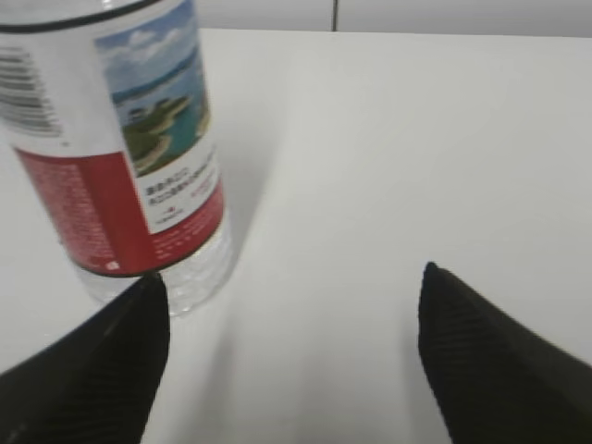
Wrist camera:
Input: How far into the scene is the spot at (x=300, y=126), counting from the camera? Measure in centimetres. Number only.
Output: 28.6
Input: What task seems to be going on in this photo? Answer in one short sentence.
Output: A gripper seems to be moving near a cylindrical container, perhaps to pick it up or having just put it down.
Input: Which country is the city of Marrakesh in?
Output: Morocco
Input: How far away from the viewer does the spot at (x=429, y=229) sit? Measure in centimetres. Number only.
Output: 21.9
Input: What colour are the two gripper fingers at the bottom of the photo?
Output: Black
Input: So how far away from us is the spot at (x=367, y=398) in this picture? Measure in centimetres. Number only.
Output: 16.1
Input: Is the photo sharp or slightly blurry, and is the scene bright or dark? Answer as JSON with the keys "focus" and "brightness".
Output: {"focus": "slightly blurry", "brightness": "bright"}
Input: Determine whether the label at pixel (x=121, y=147) is positioned at a distance of less than 20 centimeters from the camera. Yes or no?
Output: yes
